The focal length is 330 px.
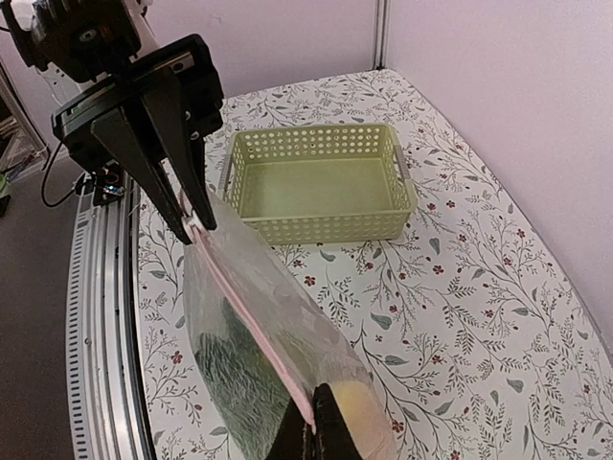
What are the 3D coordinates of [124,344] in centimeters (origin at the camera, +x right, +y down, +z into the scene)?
(-28.2, 18.0, 42.8)

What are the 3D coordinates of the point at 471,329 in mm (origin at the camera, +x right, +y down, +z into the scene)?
(239, 147, 420)

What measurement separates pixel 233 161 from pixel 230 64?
0.394 m

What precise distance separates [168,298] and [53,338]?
0.799ft

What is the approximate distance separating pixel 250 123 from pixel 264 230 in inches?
13.88

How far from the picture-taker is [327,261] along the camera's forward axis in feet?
1.648

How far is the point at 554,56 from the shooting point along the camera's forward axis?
0.365 m

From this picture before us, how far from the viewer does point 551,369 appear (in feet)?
1.198

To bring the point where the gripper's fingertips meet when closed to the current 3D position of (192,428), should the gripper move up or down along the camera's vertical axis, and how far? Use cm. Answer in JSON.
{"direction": "down", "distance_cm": 21.4}

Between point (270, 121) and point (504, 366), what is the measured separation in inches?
26.26

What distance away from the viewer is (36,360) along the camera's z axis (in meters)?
0.400

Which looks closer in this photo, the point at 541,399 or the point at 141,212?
the point at 541,399

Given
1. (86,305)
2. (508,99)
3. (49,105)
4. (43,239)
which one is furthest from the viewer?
(49,105)

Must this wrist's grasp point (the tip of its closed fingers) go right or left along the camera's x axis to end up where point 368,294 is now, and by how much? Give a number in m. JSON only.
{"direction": "right", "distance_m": 0.087}

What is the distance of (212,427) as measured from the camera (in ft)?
1.183

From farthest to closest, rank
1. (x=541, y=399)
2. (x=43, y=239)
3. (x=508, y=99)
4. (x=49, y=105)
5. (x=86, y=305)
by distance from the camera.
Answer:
(x=49, y=105) > (x=43, y=239) > (x=508, y=99) > (x=86, y=305) > (x=541, y=399)

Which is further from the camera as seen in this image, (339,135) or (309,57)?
(309,57)

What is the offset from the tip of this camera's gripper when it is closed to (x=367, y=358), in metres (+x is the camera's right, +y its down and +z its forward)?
(0.078, 0.123, 0.317)

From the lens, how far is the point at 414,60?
74.6 centimetres

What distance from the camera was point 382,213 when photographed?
447mm

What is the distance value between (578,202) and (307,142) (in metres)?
0.498

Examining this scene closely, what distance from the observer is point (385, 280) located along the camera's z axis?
18.78 inches

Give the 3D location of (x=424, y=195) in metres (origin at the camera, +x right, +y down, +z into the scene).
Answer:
(0.213, -0.060, 0.570)

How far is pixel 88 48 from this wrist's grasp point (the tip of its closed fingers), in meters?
0.152

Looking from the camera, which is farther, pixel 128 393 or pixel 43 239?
pixel 43 239

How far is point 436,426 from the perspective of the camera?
13.63 inches

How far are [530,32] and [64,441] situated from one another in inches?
38.98
